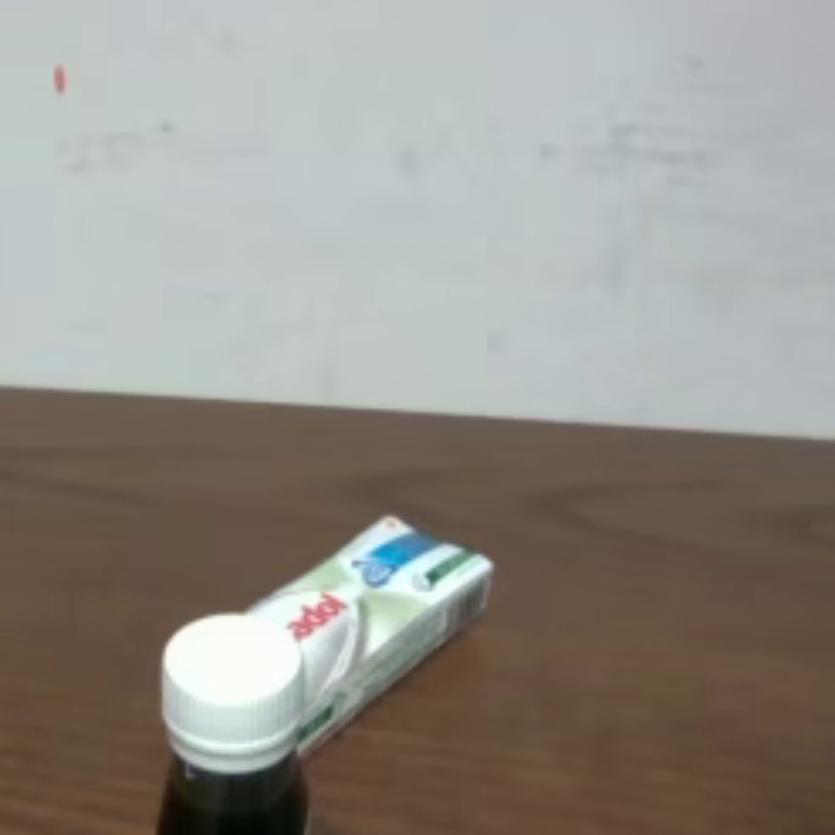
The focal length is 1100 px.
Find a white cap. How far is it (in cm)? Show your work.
Location: (238, 691)
Edge pixels: (233, 616), (233, 772)
Apparent size = 772 − 616 = 156 px
Physical size ≈ 3.3 cm
Depth = focal length × physical size / apparent size = 1100 × 3.3 / 156 = 23.3 cm
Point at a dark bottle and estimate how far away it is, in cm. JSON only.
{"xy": [238, 792], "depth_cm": 23.3}
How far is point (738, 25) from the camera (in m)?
0.497
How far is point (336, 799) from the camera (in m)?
0.353
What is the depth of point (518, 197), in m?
0.550
